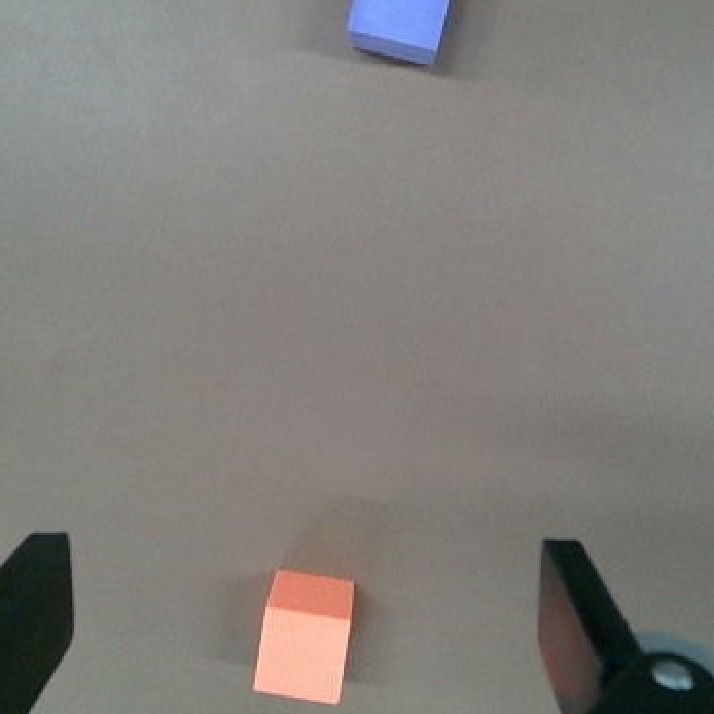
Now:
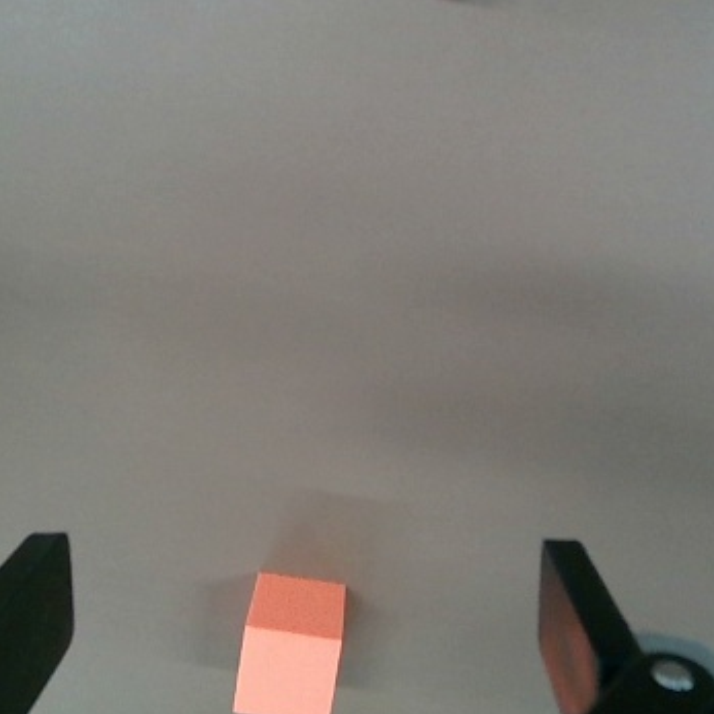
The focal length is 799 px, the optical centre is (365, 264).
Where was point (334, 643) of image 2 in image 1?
[344, 624]
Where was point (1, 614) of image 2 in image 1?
on the gripper
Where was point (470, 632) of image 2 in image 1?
[466, 629]
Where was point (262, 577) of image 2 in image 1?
[280, 573]
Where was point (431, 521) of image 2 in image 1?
[429, 522]
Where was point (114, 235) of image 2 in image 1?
[162, 268]
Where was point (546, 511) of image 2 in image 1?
[531, 512]
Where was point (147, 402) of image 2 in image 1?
[184, 412]
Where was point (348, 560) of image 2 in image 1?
[357, 559]
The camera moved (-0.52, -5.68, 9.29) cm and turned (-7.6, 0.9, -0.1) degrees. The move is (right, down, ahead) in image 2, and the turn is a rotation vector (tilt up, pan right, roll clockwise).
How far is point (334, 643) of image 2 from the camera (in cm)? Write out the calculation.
Match in image 1: (344, 624)
Lens distortion: small
Without the rotation = (344, 624) rotated by (7.6, -0.9, 0.1) degrees = (332, 503)
Parallax in y = 503 - 643 = -140 px
Pixels from centre = 503 - 264 = 239 px
Depth = (focal length × move down - pixels from centre × move ahead) / parallax = (799 × (-5.68) - 239 × 9.29) / (-140) = (-4538.32 - 2220.31) / (-140) = -6758.63 / (-140) = 48.3 cm
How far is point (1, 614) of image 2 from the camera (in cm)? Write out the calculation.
Match in image 1: it moves with the camera, so can't triangulate
Depth by eye ≈ 12.1 cm
